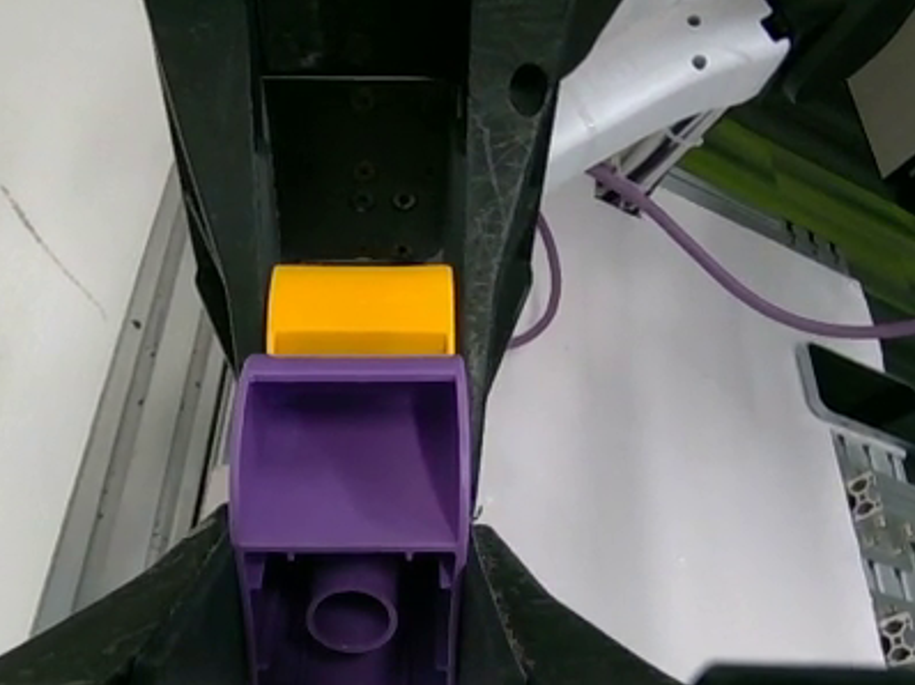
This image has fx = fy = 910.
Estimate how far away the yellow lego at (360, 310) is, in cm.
15.3
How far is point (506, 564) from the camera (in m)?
0.12
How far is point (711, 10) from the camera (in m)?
0.44
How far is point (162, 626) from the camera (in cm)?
9.5
